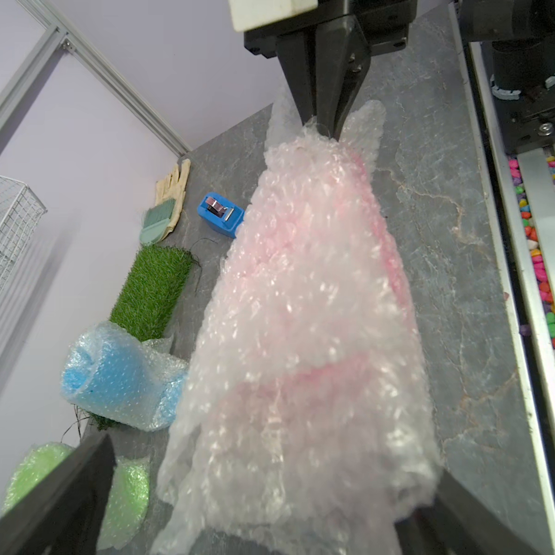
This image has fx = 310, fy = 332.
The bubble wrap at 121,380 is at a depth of 400mm.
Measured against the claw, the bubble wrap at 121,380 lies left.
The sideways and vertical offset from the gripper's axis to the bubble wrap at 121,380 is 154mm to the left and 207mm down.
